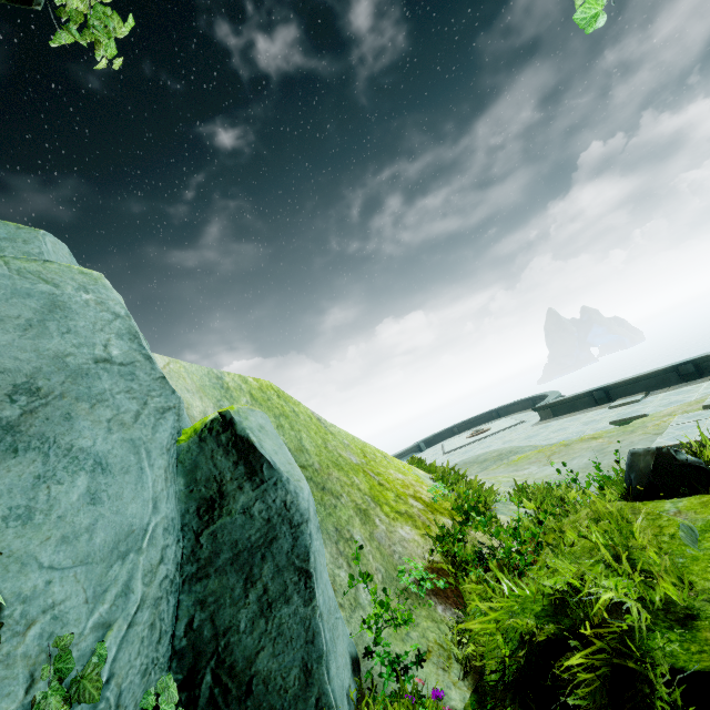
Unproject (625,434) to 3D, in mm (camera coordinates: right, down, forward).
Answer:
(7693, 2259, 10109)

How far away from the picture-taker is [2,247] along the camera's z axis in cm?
349

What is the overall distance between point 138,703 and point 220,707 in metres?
0.59

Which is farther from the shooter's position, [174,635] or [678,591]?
[174,635]

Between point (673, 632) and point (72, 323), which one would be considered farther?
point (72, 323)

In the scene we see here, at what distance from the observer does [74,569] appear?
2.20m

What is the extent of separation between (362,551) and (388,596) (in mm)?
664

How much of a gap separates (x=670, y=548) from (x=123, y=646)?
384 cm

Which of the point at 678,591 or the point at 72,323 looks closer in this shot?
the point at 678,591

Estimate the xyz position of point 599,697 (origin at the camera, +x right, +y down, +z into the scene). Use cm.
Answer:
(140, 196, 203)

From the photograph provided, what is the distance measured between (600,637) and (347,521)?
10.2 feet

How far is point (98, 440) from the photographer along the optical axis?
263cm

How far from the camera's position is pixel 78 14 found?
2.69 metres

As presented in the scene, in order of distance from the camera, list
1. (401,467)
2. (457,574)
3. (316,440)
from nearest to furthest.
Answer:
(457,574) → (316,440) → (401,467)

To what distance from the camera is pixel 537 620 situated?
8.50 ft

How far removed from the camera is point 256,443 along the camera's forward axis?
344 centimetres

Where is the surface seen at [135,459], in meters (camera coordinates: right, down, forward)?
(-1.74, 0.83, 2.82)

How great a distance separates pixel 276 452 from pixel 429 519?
302 centimetres

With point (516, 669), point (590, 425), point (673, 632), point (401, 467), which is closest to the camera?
point (673, 632)

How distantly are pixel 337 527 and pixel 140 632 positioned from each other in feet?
8.97

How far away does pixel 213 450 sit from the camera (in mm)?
3344

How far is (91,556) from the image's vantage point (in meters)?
2.30

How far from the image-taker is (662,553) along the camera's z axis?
2.49 meters
